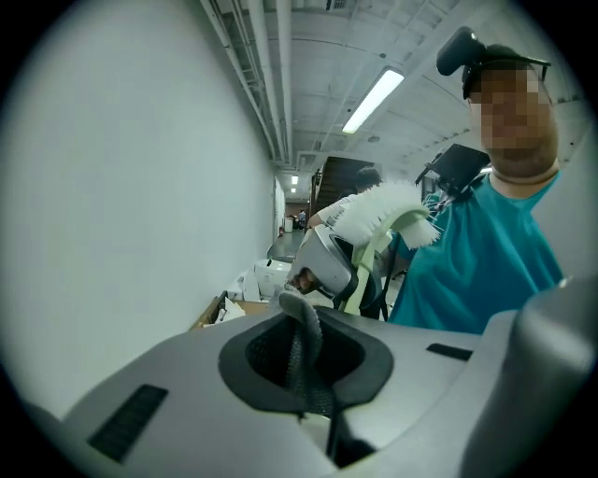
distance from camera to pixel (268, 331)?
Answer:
2.7 inches
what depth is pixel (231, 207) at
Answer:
47.9 inches
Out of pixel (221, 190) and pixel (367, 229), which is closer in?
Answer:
pixel (367, 229)
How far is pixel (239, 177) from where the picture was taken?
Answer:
52.7 inches
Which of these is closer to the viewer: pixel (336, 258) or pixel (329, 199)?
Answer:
pixel (336, 258)
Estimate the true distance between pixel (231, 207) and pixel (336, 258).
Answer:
51.7 inches
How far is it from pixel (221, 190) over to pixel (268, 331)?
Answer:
46.9 inches
